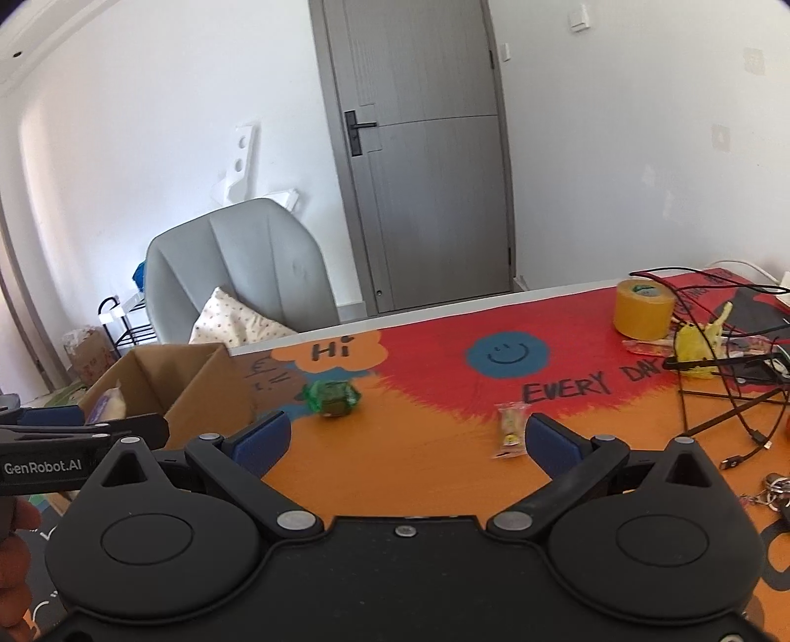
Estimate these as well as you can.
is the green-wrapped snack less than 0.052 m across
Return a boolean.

True

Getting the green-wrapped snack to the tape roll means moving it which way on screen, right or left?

right

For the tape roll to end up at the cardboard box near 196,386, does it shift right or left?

left

